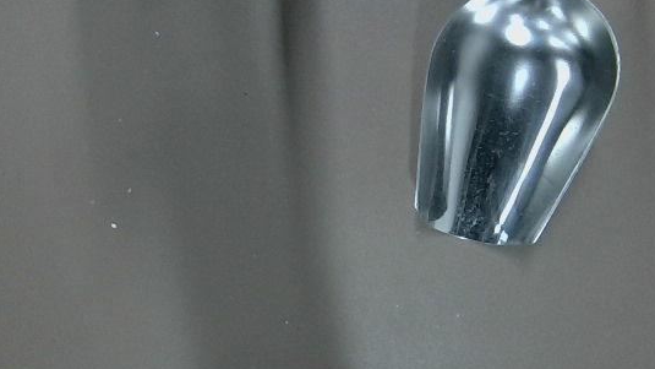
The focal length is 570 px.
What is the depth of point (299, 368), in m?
0.34
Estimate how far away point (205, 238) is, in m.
0.34
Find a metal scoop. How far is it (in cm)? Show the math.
Pixel: (520, 91)
Opposite edges: (465, 4), (618, 80)
Size in the image = √((618 - 465)² + (80 - 4)²) = 171 px
Real size ≈ 8.7 cm
Distance from the camera = focal length · real size / size in the image = 570 · 8.7 / 171 = 29.0 cm
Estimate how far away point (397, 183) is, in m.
0.34
